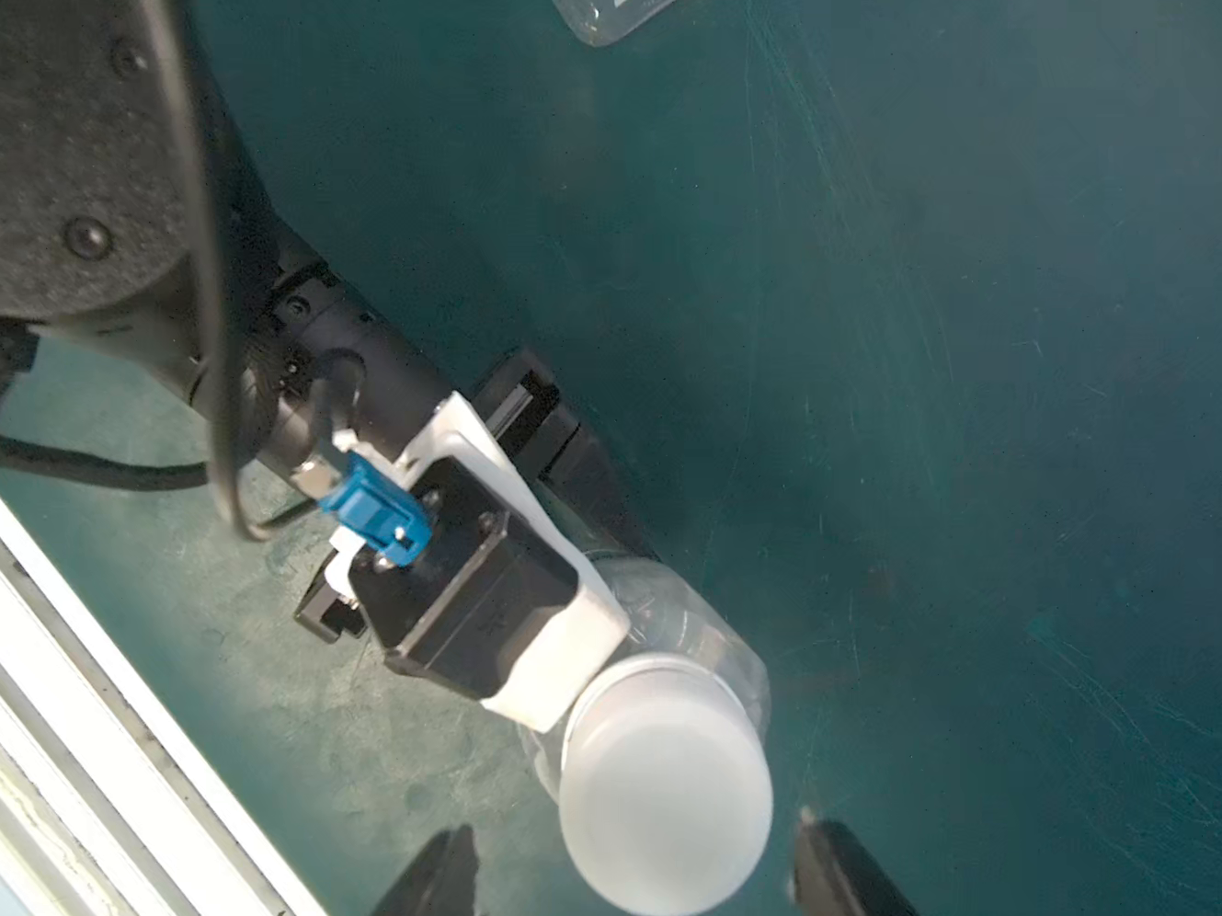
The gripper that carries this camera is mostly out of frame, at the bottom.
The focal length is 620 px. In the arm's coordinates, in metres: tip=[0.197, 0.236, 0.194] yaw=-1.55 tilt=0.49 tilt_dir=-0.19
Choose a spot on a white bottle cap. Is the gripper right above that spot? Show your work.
White bottle cap: at (664, 792)
Where the gripper would land: (616, 808)
Error right in the picture ≈ 0.009 m
Error up in the picture ≈ 0.003 m
Picture right, in the arm's axes = (cos(yaw), sin(yaw)) = (cos(-1.55), sin(-1.55)) = (0.021, -1.000)
Picture up, in the arm's axes = (-sin(yaw), cos(yaw)) = (1.000, 0.021)
Move = error right * picture right + error up * picture up = 0.009 * (0.021, -1.000) + 0.003 * (1.000, 0.021) = (0.003, -0.009) m
Target = tip + move = (0.197, 0.236) + (0.003, -0.009) = (0.200, 0.227) m
Length of the move = sqrt(0.003^2 + (-0.009)^2) = 0.009 m
Lined up (within 0.02 m)? 0.009 < 0.02, so yes
